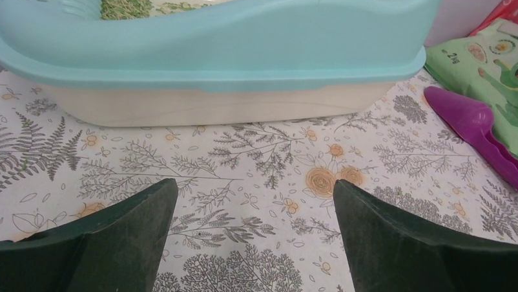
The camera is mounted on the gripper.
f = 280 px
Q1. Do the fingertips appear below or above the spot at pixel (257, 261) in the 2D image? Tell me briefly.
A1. In the 2D image, the fingertips are above the spot at pixel (257, 261).

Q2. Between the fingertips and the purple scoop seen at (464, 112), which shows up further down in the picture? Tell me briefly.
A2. In the picture, the fingertips appear further down.

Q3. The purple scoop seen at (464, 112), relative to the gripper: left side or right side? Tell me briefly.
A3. right

